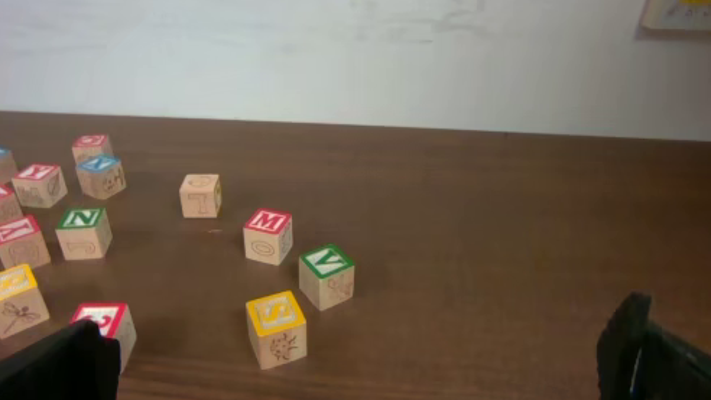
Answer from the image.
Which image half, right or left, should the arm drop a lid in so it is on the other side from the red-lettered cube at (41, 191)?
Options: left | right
right
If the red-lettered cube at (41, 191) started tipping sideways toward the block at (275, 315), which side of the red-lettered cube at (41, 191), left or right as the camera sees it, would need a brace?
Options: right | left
right
